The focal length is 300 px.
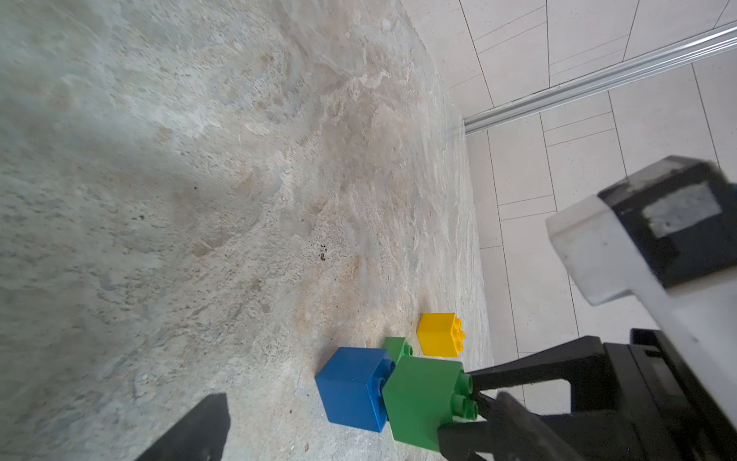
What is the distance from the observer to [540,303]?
0.682 metres

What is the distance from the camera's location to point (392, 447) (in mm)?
242

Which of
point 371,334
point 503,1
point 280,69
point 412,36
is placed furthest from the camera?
point 503,1

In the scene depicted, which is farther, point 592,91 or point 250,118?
point 592,91

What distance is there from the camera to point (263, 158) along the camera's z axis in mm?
168

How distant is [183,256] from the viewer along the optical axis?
4.82 inches

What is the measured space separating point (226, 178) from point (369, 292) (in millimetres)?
141

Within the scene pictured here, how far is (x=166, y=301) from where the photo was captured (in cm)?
11.4

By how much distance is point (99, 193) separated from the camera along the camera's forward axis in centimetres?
10.1

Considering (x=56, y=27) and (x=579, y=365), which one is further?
(x=579, y=365)

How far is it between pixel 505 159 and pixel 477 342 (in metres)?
0.439

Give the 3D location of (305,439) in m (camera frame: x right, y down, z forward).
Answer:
(-0.035, 0.108, 0.165)

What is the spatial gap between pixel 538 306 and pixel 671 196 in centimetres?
66.9

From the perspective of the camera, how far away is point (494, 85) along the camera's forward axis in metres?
0.683

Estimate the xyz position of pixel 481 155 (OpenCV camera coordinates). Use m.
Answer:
(0.289, -0.180, 0.786)

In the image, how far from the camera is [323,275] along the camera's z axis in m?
0.199

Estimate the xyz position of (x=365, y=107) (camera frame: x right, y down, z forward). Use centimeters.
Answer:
(-0.4, -11.0, 29.0)

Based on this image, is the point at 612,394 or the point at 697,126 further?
the point at 697,126

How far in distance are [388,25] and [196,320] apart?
1.278 feet

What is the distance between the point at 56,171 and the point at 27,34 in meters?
0.041

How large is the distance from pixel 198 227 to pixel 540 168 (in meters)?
0.773

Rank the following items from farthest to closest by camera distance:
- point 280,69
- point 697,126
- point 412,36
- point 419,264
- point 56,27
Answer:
point 697,126, point 412,36, point 419,264, point 280,69, point 56,27

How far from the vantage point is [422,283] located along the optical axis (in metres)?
0.353
